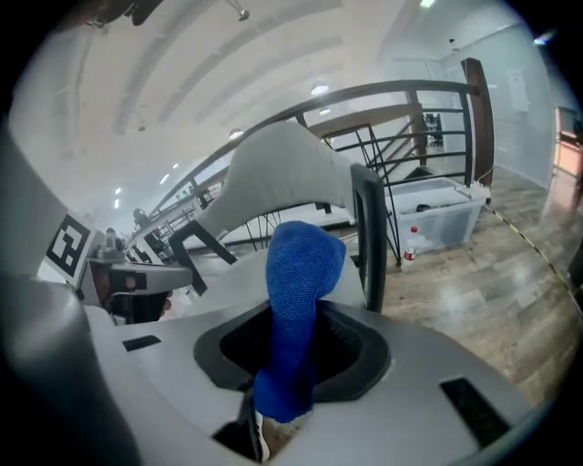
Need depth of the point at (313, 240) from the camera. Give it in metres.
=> ~0.105 m.
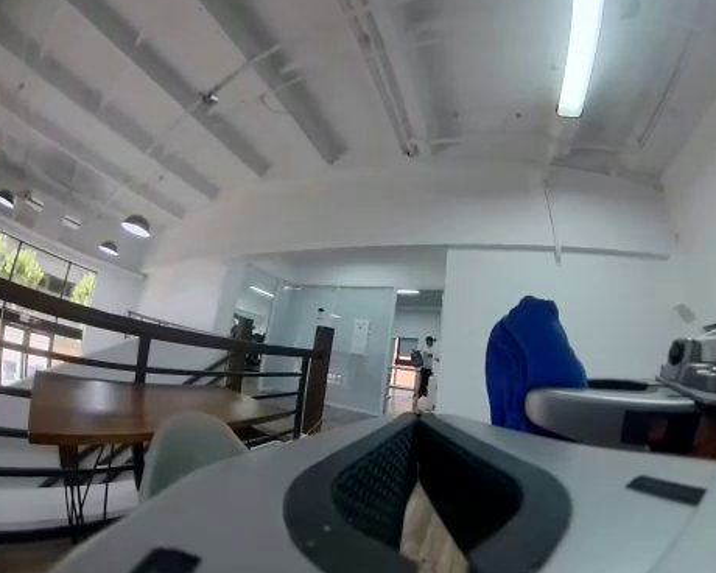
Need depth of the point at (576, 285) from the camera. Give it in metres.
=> ~1.486 m.
